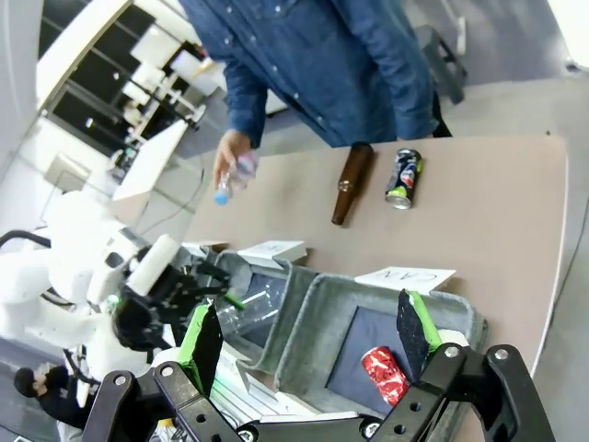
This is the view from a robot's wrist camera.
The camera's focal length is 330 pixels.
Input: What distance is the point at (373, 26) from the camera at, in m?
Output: I'd estimate 0.540 metres.
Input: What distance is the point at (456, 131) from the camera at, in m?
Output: I'd estimate 1.662 metres.
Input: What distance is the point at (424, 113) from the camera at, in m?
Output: I'd estimate 0.656 metres.
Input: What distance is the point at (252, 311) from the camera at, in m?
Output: I'd estimate 0.789 metres.
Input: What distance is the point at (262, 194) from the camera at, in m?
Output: I'd estimate 1.000 metres.
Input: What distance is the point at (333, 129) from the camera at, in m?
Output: I'd estimate 0.858 metres.
